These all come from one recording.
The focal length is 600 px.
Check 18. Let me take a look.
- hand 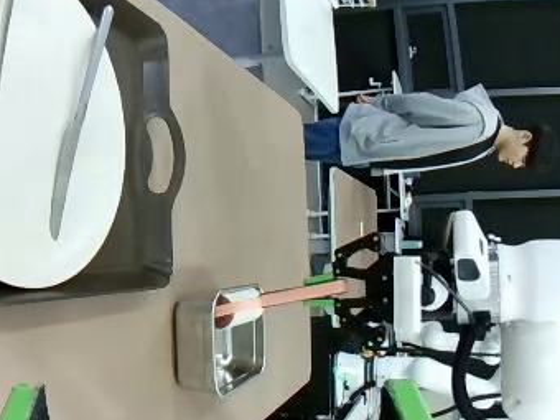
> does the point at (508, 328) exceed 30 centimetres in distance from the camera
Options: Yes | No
Yes
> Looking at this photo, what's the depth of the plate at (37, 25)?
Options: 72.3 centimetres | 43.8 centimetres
43.8 centimetres
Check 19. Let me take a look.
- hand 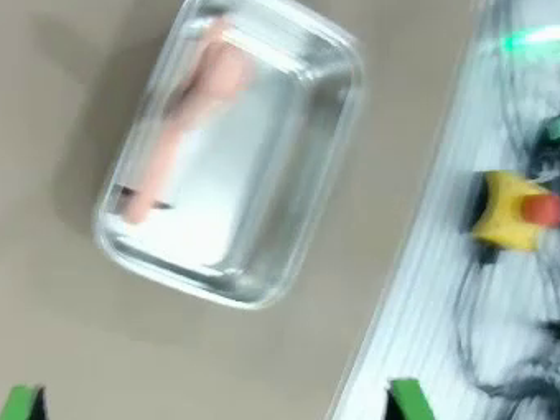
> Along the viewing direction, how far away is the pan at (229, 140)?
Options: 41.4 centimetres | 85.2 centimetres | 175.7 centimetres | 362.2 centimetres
41.4 centimetres
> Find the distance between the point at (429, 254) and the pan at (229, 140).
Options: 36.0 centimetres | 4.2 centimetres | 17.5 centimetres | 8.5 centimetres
36.0 centimetres
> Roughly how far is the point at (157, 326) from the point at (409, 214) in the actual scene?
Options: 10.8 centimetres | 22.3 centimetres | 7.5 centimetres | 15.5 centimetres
22.3 centimetres
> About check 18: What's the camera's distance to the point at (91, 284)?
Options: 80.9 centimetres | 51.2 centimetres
51.2 centimetres
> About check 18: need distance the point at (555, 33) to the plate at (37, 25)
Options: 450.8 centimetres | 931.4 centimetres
450.8 centimetres
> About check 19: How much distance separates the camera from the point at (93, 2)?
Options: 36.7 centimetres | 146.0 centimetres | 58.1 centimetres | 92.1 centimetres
36.7 centimetres
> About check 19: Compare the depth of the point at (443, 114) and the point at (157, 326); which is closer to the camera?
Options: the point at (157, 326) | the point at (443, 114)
the point at (157, 326)
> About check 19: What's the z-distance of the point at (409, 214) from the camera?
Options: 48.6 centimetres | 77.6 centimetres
48.6 centimetres
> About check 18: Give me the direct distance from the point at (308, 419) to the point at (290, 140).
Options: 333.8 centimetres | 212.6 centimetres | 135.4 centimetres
135.4 centimetres
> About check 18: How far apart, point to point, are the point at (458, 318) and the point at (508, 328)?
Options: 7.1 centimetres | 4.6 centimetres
7.1 centimetres
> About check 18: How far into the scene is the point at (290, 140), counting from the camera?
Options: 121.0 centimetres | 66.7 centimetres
121.0 centimetres
